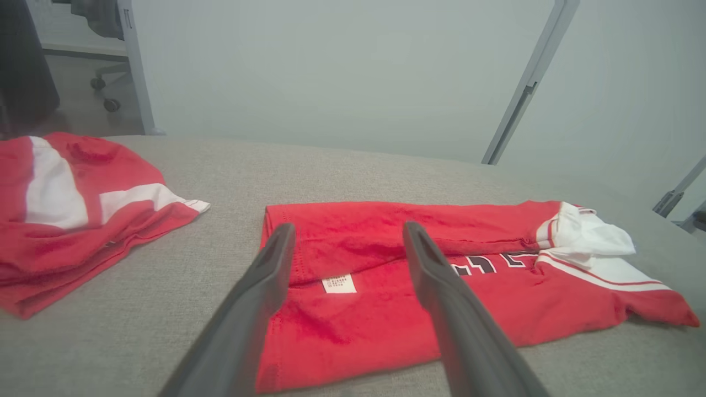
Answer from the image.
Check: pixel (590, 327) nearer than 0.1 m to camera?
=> No
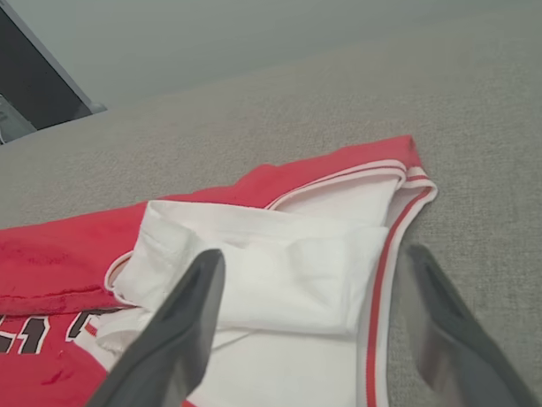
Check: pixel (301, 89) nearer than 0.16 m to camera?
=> No
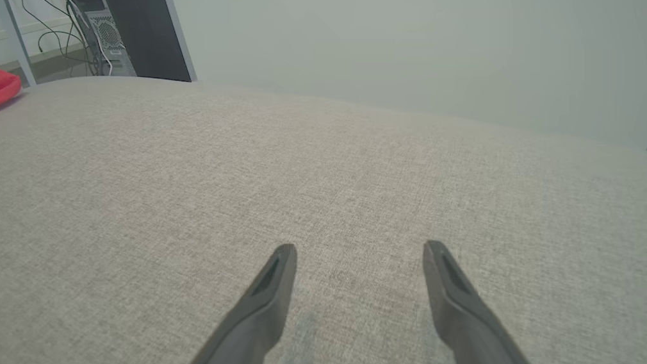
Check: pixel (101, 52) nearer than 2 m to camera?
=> Yes
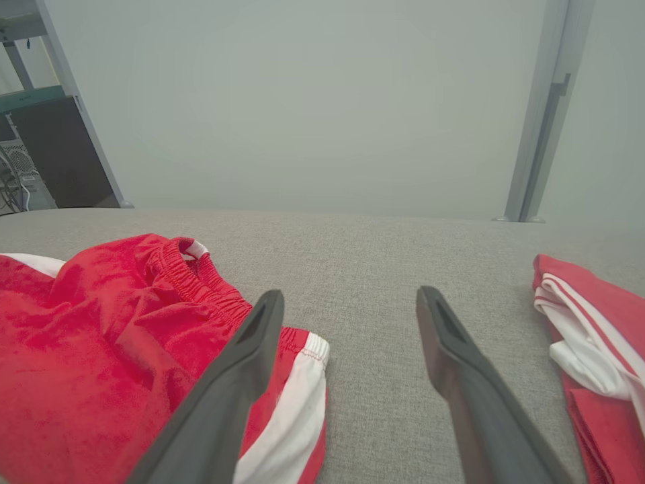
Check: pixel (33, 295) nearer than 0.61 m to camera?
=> Yes
